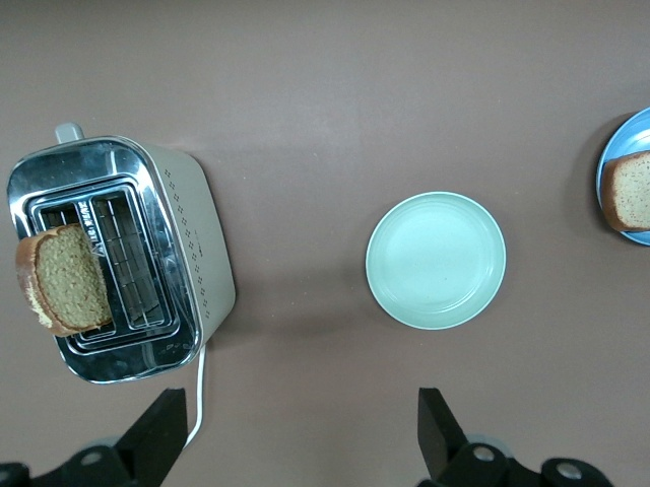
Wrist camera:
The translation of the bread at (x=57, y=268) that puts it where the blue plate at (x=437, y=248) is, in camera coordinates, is 41.4cm to the right, 1.9cm up and 19.8cm forward.
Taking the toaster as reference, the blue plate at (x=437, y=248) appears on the right side in the photo.
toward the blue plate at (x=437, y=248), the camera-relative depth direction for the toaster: farther
